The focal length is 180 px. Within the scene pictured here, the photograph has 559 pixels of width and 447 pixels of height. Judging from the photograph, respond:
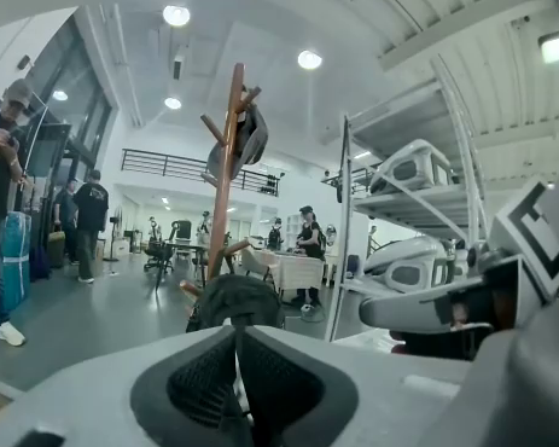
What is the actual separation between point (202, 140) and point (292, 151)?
3.321m

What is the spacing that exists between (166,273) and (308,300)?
277.9 centimetres

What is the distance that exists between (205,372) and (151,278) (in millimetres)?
3460

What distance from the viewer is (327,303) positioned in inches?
111.21

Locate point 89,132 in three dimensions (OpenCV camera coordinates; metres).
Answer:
(-4.383, -2.400, 2.701)

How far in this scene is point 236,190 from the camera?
6.031 meters

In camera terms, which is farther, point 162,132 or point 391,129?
point 162,132

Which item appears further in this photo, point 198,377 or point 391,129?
point 391,129

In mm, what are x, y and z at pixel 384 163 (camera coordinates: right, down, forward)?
(505, -284, 834)

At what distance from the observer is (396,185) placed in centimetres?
73.8

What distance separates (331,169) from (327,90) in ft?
10.321

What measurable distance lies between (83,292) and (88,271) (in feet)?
2.016

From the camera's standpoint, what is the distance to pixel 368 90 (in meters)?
4.095

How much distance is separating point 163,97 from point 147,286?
16.710 feet

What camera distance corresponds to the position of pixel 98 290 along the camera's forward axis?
4.957 ft

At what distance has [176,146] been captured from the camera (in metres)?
5.182

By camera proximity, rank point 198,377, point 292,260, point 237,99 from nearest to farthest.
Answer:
point 198,377 → point 237,99 → point 292,260

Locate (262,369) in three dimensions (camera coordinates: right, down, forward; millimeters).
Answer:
(-5, 75, 78)

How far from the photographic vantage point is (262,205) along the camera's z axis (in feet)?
20.617

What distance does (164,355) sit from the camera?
0.056 meters

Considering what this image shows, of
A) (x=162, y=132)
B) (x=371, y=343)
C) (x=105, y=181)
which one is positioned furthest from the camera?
(x=162, y=132)

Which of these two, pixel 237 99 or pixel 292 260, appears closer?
pixel 237 99

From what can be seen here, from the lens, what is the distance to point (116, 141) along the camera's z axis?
373.9cm
